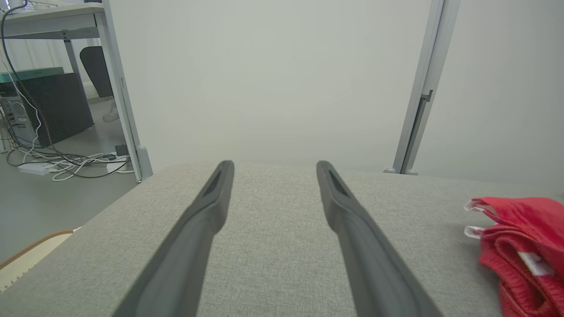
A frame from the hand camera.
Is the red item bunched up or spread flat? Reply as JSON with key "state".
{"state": "bunched up"}
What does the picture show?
Two dark gripper fingers reach over a grey fabric-like surface in front of a pale wall, with some red fabric on the right and a desk on the left.
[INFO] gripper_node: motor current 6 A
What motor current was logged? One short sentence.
The logged motor current was 6 A.
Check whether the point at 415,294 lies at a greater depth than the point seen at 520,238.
no
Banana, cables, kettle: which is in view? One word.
Cables
